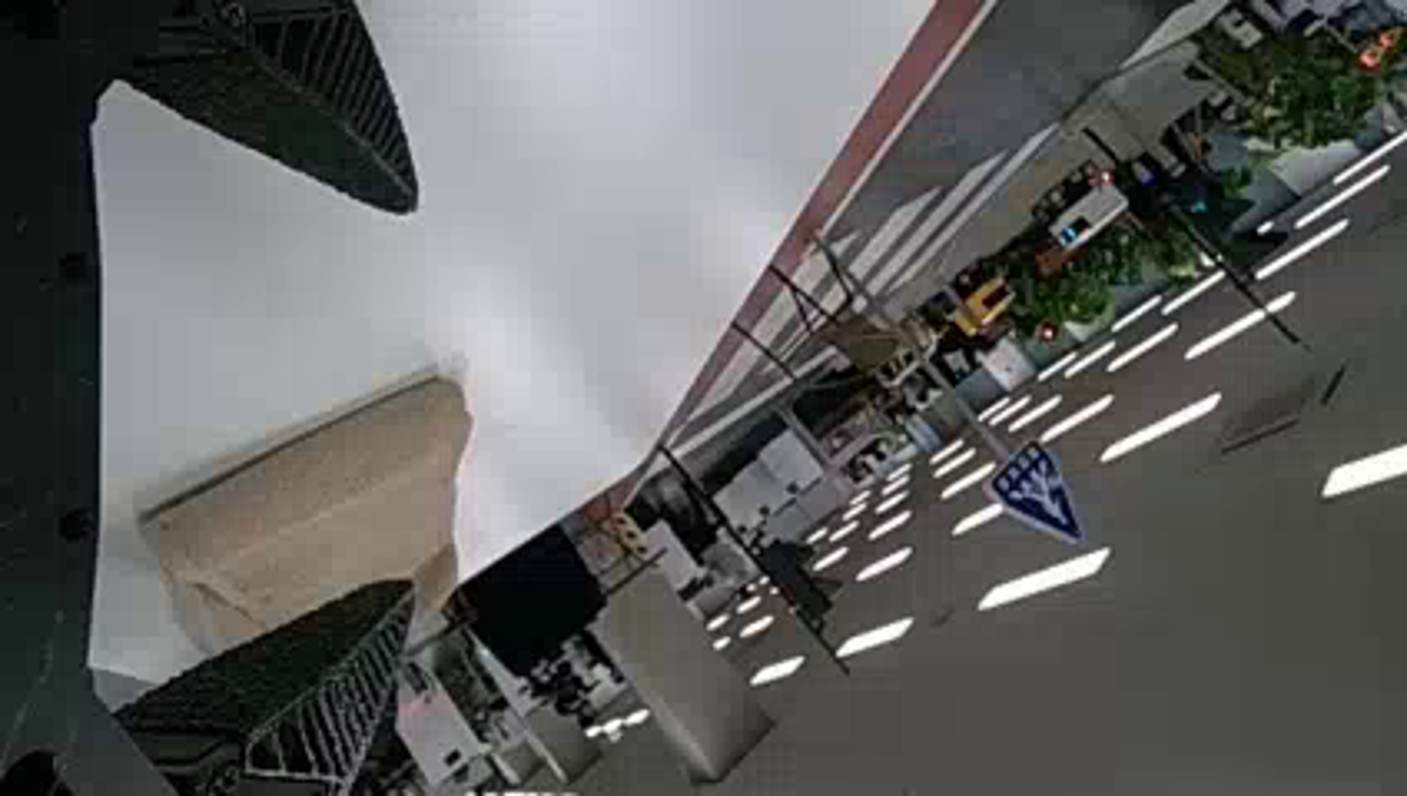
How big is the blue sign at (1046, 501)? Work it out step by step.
Actual size ≈ 49.7 cm
Endpoints: (1007, 462), (1084, 540)
Size in pixels = √((1084 - 1007)² + (540 - 462)²) = 110 px
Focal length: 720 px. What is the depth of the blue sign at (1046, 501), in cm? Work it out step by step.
Depth = focal length · actual size / size in pixels = 720 · 49.7 / 110 = 325.3 cm
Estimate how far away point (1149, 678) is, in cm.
359.2
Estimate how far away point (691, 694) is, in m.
6.46
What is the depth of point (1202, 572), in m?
3.97
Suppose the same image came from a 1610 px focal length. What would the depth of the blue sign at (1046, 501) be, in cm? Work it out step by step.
Depth = focal length · actual size / size in pixels = 1610 · 49.7 / 110 = 727.4 cm
